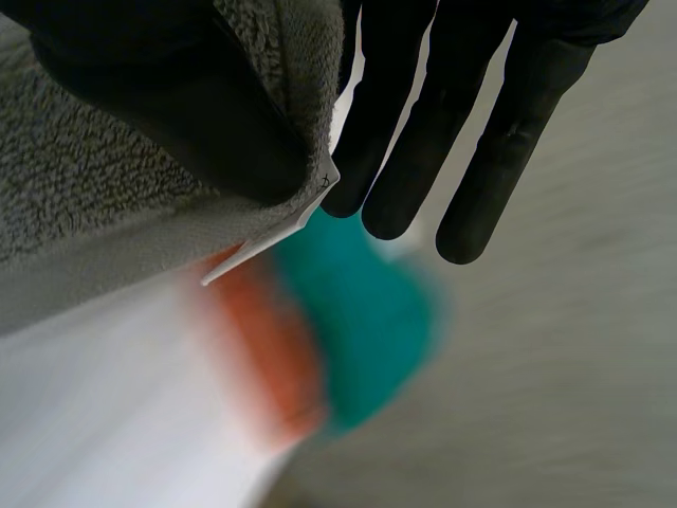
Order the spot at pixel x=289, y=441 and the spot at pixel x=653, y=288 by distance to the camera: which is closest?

The spot at pixel x=289, y=441

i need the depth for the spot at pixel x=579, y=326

65.9 cm

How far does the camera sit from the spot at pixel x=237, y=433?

30.8 cm

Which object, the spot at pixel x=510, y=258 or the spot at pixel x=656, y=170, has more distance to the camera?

The spot at pixel x=510, y=258

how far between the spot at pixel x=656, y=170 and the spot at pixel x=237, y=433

57.3 cm

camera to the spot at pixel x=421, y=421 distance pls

92.8 cm

